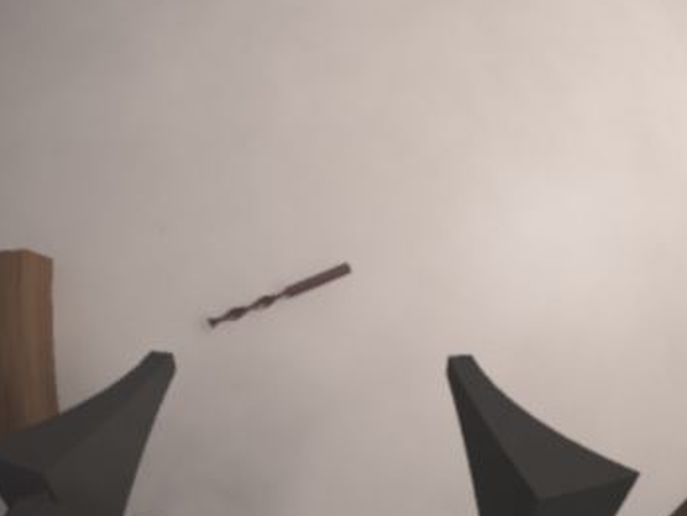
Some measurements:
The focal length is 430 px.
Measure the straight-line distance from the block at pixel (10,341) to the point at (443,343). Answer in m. 0.18 metres
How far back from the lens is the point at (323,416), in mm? 168 millimetres
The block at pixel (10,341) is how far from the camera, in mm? 135 millimetres
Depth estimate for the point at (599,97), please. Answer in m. 0.21 metres
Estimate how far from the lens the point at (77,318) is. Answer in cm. 16 centimetres
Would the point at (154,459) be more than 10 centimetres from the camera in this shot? yes
